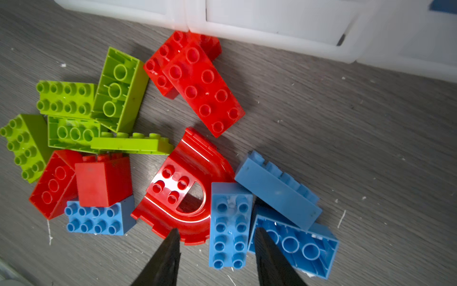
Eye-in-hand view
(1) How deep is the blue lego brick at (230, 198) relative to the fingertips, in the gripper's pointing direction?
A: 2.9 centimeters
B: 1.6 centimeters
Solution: A
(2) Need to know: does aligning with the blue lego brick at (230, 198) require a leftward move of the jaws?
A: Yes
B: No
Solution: B
